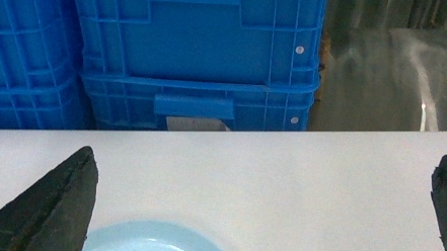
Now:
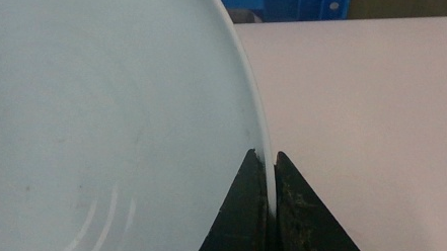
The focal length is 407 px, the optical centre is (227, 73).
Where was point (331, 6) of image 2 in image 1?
[292, 120]
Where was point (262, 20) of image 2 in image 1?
[231, 130]
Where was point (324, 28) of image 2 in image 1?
[286, 137]
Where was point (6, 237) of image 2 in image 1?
hidden
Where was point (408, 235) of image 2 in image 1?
out of view
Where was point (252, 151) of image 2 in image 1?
on the gripper
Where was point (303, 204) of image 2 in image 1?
on the gripper
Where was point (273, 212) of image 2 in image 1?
on the gripper
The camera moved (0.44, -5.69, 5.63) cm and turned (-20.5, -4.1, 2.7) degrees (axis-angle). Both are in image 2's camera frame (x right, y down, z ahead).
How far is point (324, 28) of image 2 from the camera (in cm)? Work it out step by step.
Same point in image 1: (286, 137)
Lens distortion: small
Corrected for the turn = (286, 137) rotated by (20.5, 4.1, -2.7) degrees = (317, -14)
Disparity in y = -14 − 28 = -42 px
Pixels from centre = -14 − 73 = -87 px
Depth = (focal length × move down − pixels from centre × move ahead) ÷ disparity = (407 × (-5.69) − (-87) × 5.63) ÷ (-42) = (-2315.83 − (-489.81)) ÷ (-42) = -1826.02 ÷ (-42) = 43.5 cm
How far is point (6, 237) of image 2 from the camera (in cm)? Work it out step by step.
Same point in image 1: hidden, so can't triangulate
Estimated depth ≈ 13.4 cm
